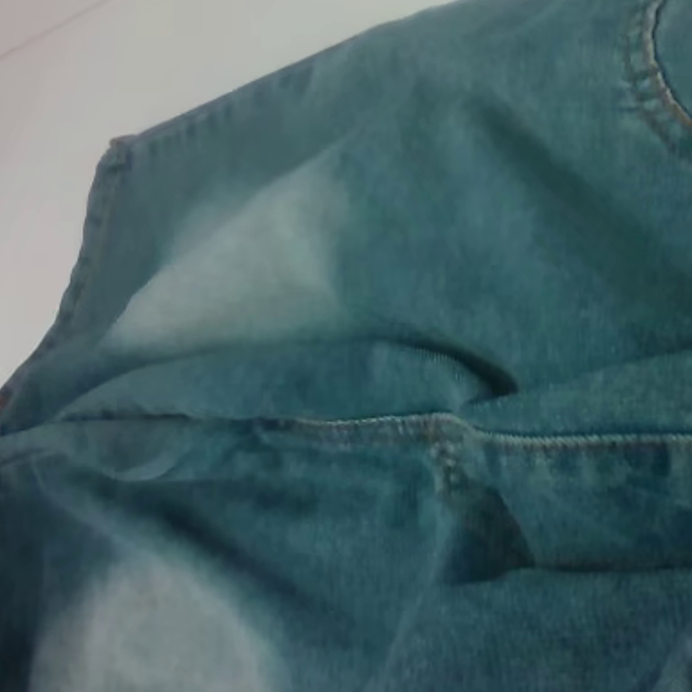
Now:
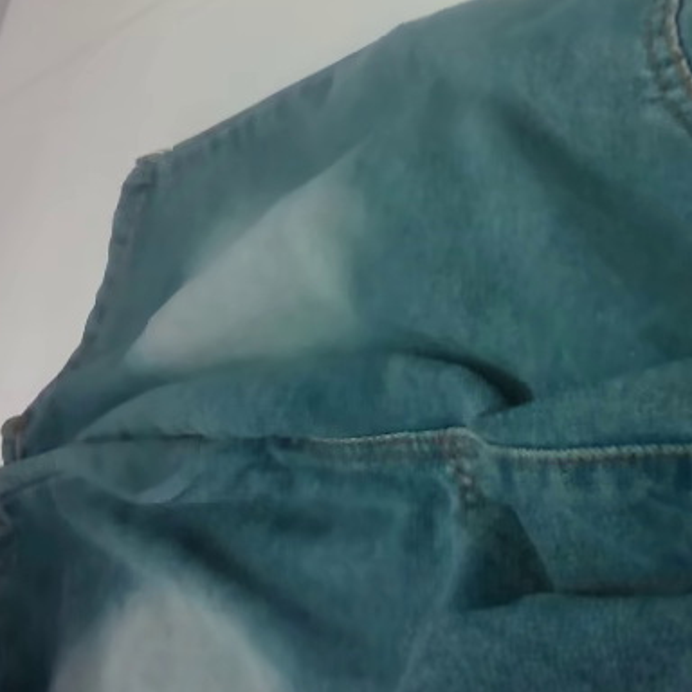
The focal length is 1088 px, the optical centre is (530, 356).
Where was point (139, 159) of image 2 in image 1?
[113, 140]
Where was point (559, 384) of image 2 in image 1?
[543, 375]
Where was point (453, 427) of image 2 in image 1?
[438, 413]
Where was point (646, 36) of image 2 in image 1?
[623, 50]
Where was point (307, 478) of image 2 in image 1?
[294, 458]
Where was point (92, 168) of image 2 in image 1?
[62, 146]
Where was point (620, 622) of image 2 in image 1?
[599, 595]
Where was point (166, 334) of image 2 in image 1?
[146, 315]
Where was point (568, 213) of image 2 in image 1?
[550, 214]
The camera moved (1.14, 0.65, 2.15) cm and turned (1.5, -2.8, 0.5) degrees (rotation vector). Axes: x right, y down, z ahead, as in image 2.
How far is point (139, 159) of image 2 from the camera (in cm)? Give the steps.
Same point in image 1: (113, 140)
Lens distortion: small
With the camera's turn undone = (113, 140) rotated by (-1.5, 2.8, -0.5) degrees = (173, 176)
Disparity in x = 173 - 139 = 34 px
Pixels from centre = 173 - 530 = -357 px
Depth = (focal length · move right - pixels from centre · move ahead) / disparity = (1088 · 1.14 - (-357) · 2.15) / 34 = (1240.32 - (-767.55)) / 34 = 2007.87 / 34 = 59.1 cm
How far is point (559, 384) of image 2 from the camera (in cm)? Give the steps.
Same point in image 1: (543, 375)
Lens distortion: small
With the camera's turn undone = (543, 375) rotated by (-1.5, 2.8, -0.5) degrees = (597, 403)
Disparity in x = 597 - 559 = 38 px
Pixels from centre = 597 - 530 = 67 px
Depth = (focal length · move right - pixels from centre · move ahead) / disparity = (1088 · 1.14 - 67 · 2.15) / 38 = (1240.32 - 144.05) / 38 = 1096.27 / 38 = 28.8 cm
